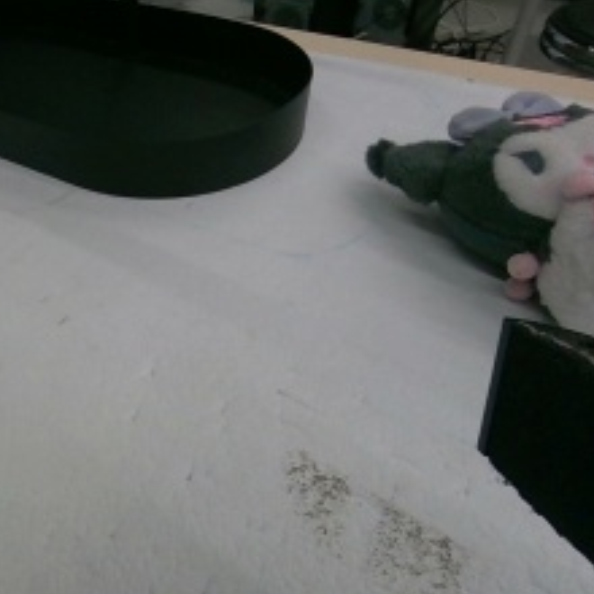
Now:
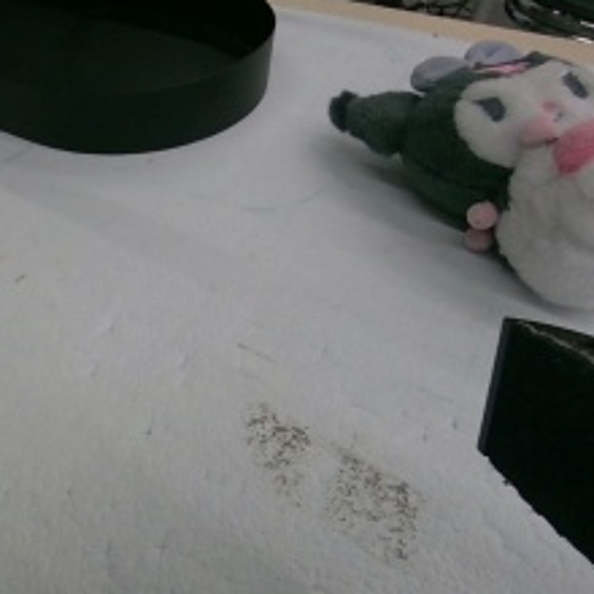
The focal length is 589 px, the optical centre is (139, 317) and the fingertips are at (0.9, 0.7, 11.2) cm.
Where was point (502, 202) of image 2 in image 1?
[543, 254]
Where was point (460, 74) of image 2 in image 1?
[498, 125]
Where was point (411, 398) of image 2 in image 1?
[453, 450]
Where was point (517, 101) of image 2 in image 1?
[557, 154]
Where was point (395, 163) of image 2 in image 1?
[433, 211]
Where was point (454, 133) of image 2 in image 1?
[494, 184]
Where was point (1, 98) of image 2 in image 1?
[45, 144]
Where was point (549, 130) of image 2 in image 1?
[591, 185]
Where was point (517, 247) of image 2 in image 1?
[559, 298]
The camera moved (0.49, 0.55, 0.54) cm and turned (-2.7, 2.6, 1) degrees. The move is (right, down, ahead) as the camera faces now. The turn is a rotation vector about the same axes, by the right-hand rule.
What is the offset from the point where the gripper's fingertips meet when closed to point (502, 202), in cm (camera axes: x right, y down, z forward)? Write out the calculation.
Match in image 1: (543, 254)
Lens distortion: small
With the camera's turn undone = (543, 254) rotated by (2.7, -2.6, -1) degrees = (506, 221)
Disparity in y = 221 − 202 = 19 px
Pixels from centre = 221 − 317 = -96 px
Depth = (focal length × move down − pixels from centre × move ahead) / disparity = (589 × 0.55 − (-96) × 0.54) / 19 = (323.95 − (-51.84)) / 19 = 375.79 / 19 = 19.8 cm
Right of the camera = (x − centre x) × depth / focal length = (502 − 139) × 19.8 / 589 = 12.2 cm
Down from the camera = (y − centre y) × depth / focal length = (202 − 317) × 19.8 / 589 = -3.9 cm
From the fingertips = (right, down, depth) − fingertips = (12.2, -3.9, 19.8) − (0.9, 0.7, 11.2) = (11.3, -4.6, 8.6) cm
Between the fingers? no
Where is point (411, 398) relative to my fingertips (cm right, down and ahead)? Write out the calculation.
Match in image 1: (453, 450)
Lens distortion: small, but there's too little parallax to triangulate reliably
Estimated depth ≈ 17.3 cm
Right of the camera = (x − centre x) × depth / focal length = (411 − 139) × 17.3 / 589 = 8.0 cm
Down from the camera = (y − centre y) × depth / focal length = (398 − 317) × 17.3 / 589 = 2.4 cm
From the fingertips = (right, down, depth) − fingertips = (8.0, 2.4, 17.3) − (0.9, 0.7, 11.2) = (7.1, 1.7, 6.1) cm
Between the fingers? no
